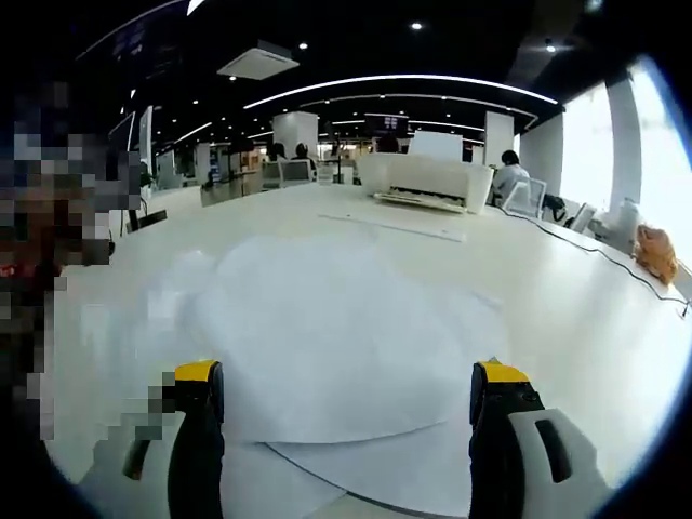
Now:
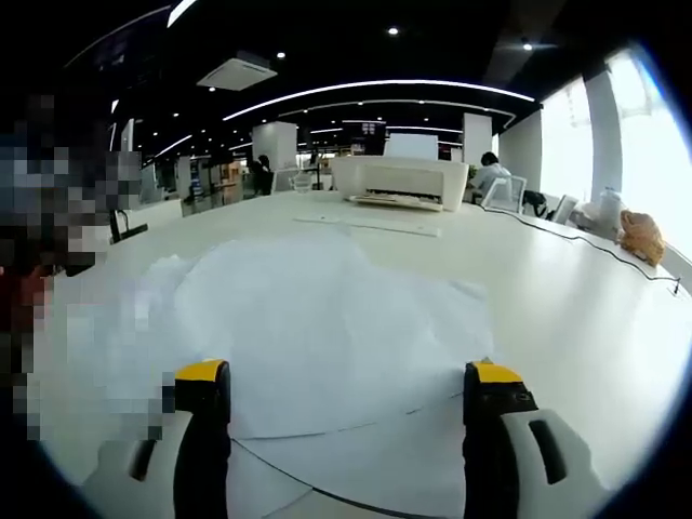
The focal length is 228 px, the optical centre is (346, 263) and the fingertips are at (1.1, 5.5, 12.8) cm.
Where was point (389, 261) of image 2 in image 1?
[415, 267]
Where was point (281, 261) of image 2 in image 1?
[308, 262]
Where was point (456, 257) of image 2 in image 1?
[479, 266]
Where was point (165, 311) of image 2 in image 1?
[188, 312]
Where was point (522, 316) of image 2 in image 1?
[537, 330]
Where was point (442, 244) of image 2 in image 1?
[464, 250]
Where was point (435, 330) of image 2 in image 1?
[455, 342]
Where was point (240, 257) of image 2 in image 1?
[266, 256]
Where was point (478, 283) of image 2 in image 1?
[497, 293]
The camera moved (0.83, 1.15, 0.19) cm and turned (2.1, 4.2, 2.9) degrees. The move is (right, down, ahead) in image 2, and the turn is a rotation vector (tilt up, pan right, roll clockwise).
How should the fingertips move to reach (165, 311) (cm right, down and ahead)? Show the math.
Match in image 1: (188, 312)
Lens distortion: too large to triangulate
Estimated depth ≈ 14.4 cm
Right of the camera ≈ -15.2 cm
Down from the camera ≈ 4.1 cm
Offset = (right, down, depth) - fingertips = (-15.2, 4.1, 14.4) - (1.1, 5.5, 12.8) = (-16.3, -1.4, 1.6) cm
Is that point where the fingertips would close? no
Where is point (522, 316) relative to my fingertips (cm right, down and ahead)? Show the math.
Match in image 1: (537, 330)
Lens distortion: too large to triangulate
Estimated depth ≈ 14.8 cm
Right of the camera ≈ 15.1 cm
Down from the camera ≈ 4.6 cm
Offset = (right, down, depth) - fingertips = (15.1, 4.6, 14.8) - (1.1, 5.5, 12.8) = (14.0, -0.9, 2.0) cm
Is that point where the fingertips would close? no
